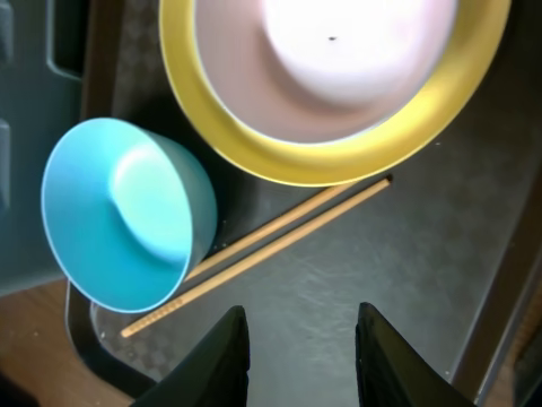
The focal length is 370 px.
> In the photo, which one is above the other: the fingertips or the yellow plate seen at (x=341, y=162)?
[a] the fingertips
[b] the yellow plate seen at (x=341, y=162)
[b] the yellow plate seen at (x=341, y=162)
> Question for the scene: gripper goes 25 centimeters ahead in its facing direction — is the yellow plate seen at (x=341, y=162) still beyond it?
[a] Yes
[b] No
[b] No
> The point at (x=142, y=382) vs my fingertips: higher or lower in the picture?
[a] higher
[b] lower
[b] lower
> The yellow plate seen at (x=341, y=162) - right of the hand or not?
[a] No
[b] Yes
[b] Yes
